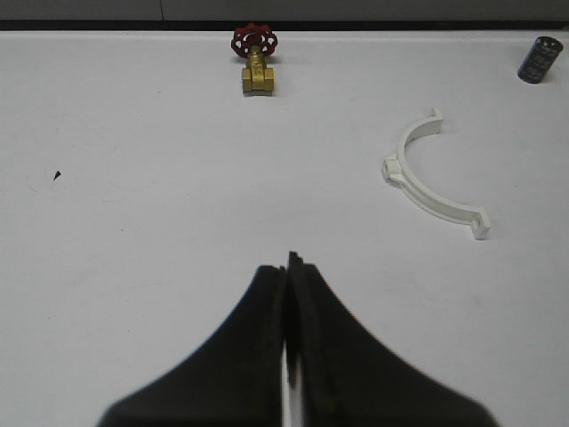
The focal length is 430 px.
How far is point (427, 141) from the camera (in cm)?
45.4
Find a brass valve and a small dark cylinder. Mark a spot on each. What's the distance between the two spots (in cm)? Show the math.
Brass valve: at (253, 42), depth ≈ 49.3 cm
Small dark cylinder: at (546, 48), depth ≈ 48.7 cm
Offset in the image plane ≈ 32.5 cm
Depth offset = 49.3 − 48.7 = 0.6 cm
Total distance = √(offset in the image plane² + depth offset²) = √(32.5² + 0.6²) = 32.5 cm
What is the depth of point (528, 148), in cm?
44.7
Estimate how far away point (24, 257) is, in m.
0.345
